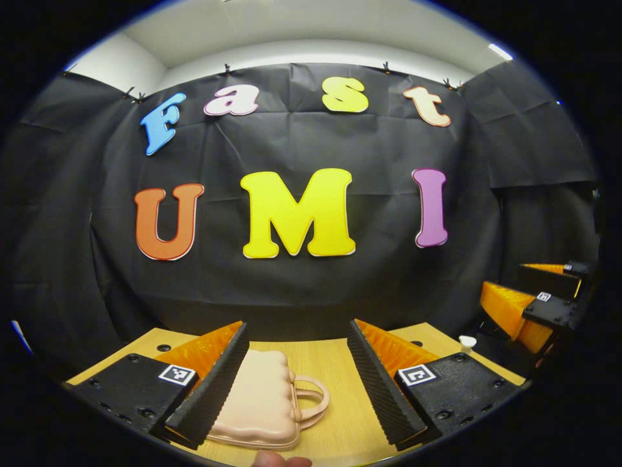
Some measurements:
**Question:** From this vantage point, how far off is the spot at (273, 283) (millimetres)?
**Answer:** 567 mm

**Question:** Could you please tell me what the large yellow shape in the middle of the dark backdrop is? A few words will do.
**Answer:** A letter M

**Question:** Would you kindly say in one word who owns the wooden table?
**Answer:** Unknown

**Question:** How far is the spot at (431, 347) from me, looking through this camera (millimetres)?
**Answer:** 506 mm

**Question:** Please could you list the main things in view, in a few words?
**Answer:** Colourful letters, black curtain, wooden table, pink bag-shaped object, black and orange gripper jaws, fingertips

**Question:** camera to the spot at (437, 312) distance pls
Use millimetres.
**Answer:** 614 mm

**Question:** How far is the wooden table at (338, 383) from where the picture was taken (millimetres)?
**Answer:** 415 mm

